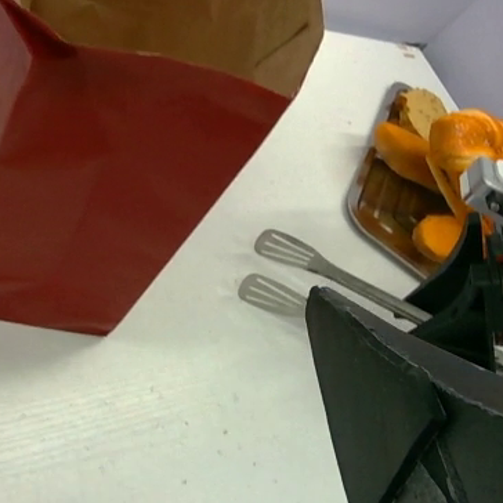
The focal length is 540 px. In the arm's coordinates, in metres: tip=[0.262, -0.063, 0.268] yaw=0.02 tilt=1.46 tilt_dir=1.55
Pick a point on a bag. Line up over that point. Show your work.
Bag: pixel (107, 183)
Spot straight below the gripper: (8, 453)
Gap right in the image: about 0.005 m
Gap up in the image: about 0.098 m
Image right, in the arm's axes = (cos(yaw), sin(yaw)) = (cos(0.02), sin(0.02)) = (1.000, 0.020)
Image up, in the arm's axes = (-sin(yaw), cos(yaw)) = (-0.020, 1.000)
Move = gap right * image right + gap up * image up = 0.005 * (1.000, 0.020) + 0.098 * (-0.020, 1.000) = (0.003, 0.098) m
Goal = tip + move = (0.262, -0.063) + (0.003, 0.098) = (0.265, 0.035) m
Distance to move = sqrt(0.003^2 + 0.098^2) = 0.098 m
Already lined up (within 0.02 m)? 0.098 >= 0.02, so no
